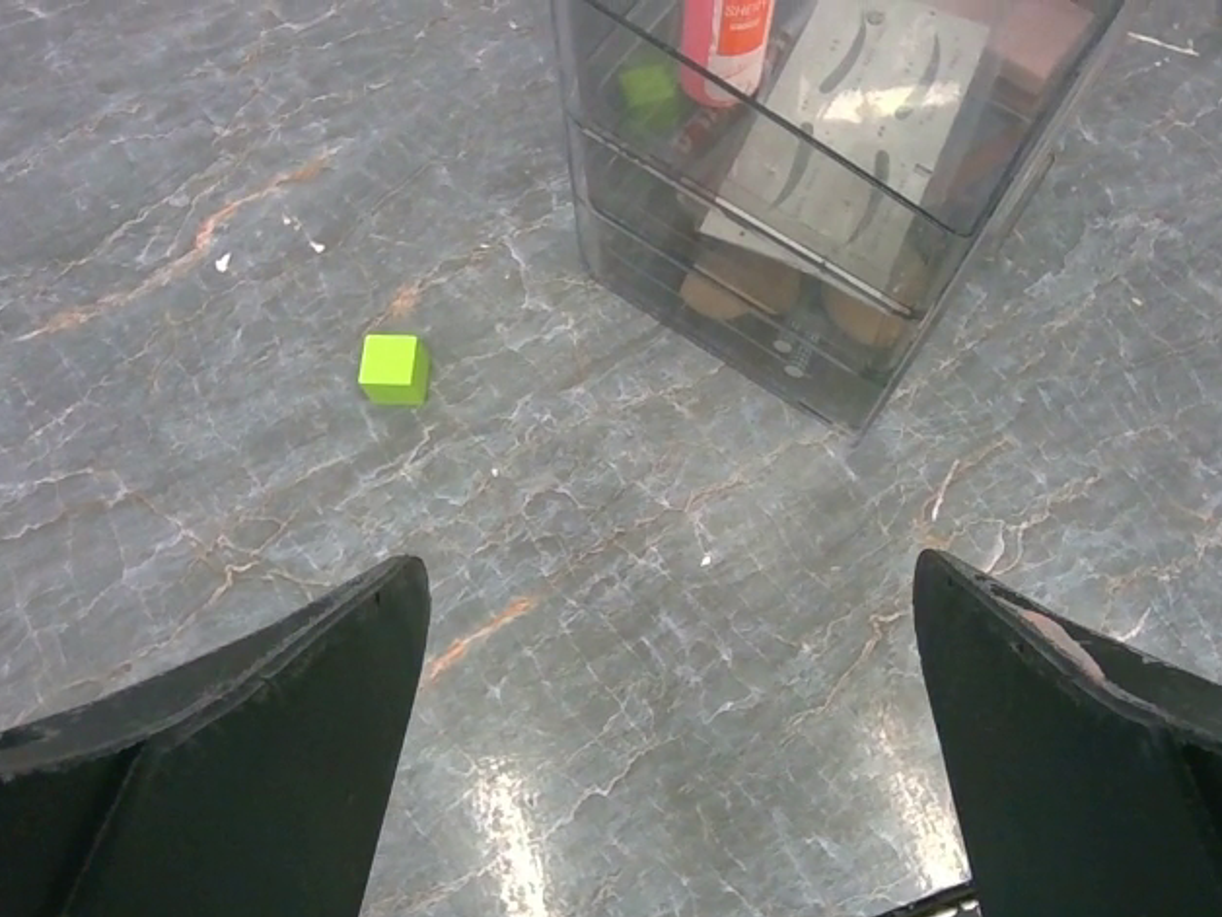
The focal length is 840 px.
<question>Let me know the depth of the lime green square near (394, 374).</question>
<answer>Approx. 383 mm.</answer>
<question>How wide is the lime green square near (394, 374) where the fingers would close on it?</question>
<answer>Approx. 30 mm.</answer>
